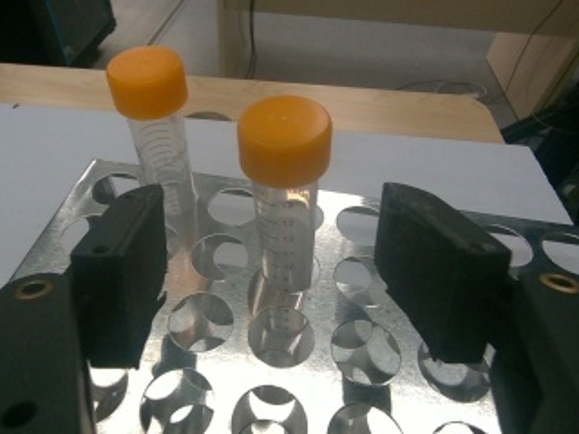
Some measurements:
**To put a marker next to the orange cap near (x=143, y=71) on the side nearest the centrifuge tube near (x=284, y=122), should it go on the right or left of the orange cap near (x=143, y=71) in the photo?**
right

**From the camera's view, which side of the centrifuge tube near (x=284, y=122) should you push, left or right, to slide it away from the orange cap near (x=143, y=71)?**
left

